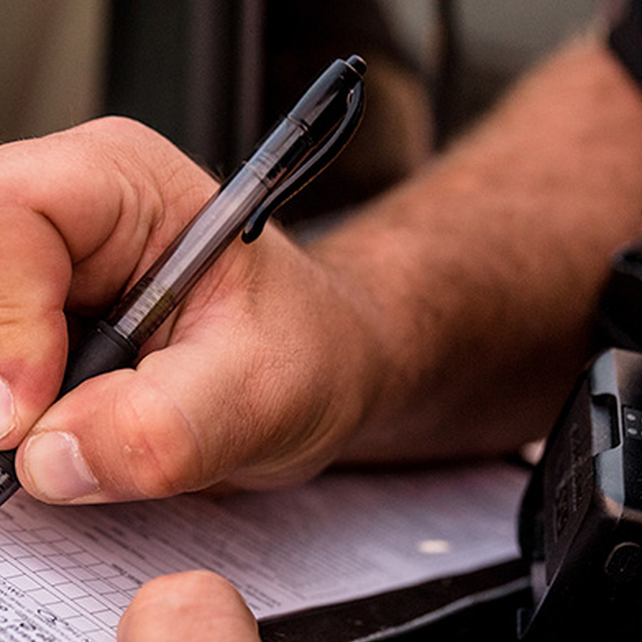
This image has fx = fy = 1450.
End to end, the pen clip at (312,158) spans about 49 mm.
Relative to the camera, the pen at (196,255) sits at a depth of 329 mm.
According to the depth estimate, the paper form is 337 mm from the camera.
